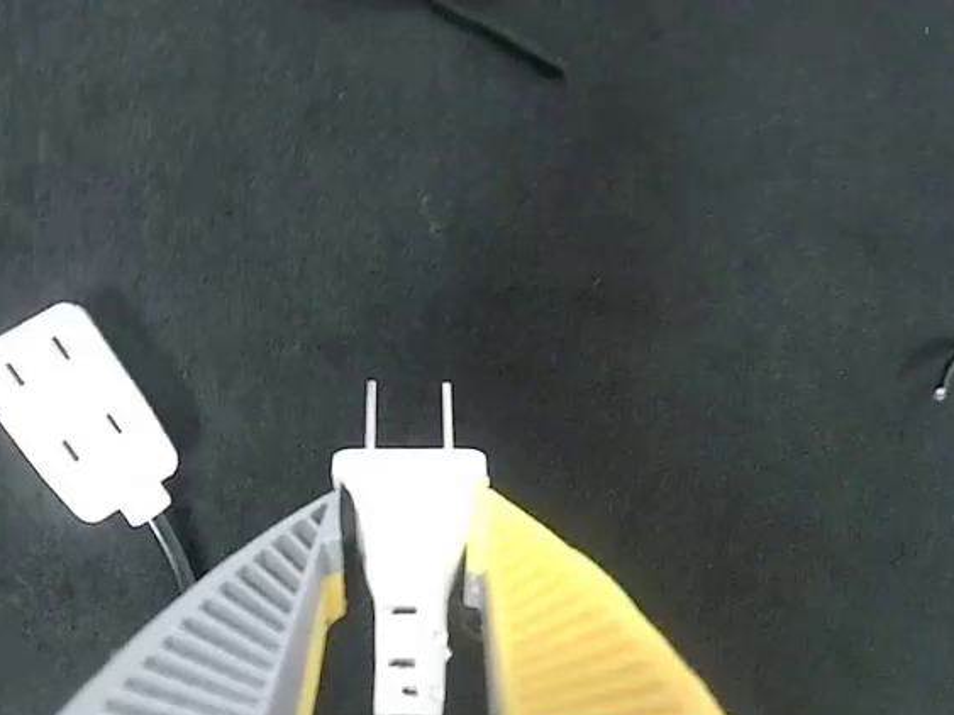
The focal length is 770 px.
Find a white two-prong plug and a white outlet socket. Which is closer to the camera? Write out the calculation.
White two-prong plug: pixel (407, 476), depth ~ 12.8 cm
White outlet socket: pixel (70, 432), depth ~ 19.2 cm
Depths: 12.8 < 19.2
Closer: white two-prong plug
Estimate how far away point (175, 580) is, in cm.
21.7
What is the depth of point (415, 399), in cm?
23.5
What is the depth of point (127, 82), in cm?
20.5
